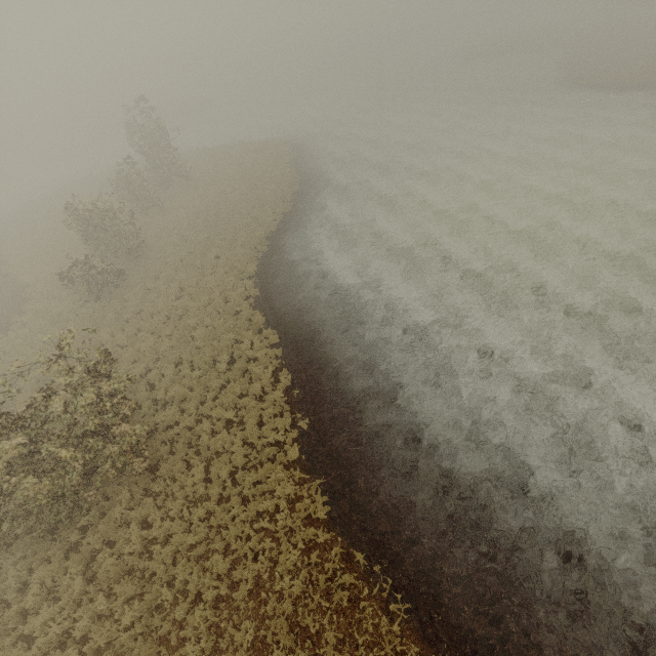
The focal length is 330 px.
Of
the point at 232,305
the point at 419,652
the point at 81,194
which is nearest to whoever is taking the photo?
the point at 419,652

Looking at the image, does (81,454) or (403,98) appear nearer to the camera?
(81,454)

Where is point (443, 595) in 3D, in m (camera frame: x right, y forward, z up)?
(3.07, 8.72, -7.10)

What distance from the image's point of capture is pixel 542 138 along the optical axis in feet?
96.2

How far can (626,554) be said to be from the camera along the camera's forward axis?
877cm

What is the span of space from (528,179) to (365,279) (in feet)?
53.8

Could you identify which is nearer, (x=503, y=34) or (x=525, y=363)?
(x=525, y=363)

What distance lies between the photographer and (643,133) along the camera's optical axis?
87.8 feet

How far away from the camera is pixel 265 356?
1552cm

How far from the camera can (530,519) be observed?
31.6ft

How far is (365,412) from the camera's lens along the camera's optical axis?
12.9 metres

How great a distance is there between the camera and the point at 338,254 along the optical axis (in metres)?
21.1

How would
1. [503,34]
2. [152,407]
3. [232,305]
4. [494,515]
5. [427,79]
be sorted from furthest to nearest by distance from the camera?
[503,34] → [427,79] → [232,305] → [152,407] → [494,515]

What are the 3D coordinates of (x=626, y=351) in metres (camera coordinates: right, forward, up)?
(11.98, 13.15, -0.92)

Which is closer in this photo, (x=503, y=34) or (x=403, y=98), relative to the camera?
(x=403, y=98)

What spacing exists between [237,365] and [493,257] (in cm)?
1519

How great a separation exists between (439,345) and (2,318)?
28113 mm

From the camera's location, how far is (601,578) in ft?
27.9
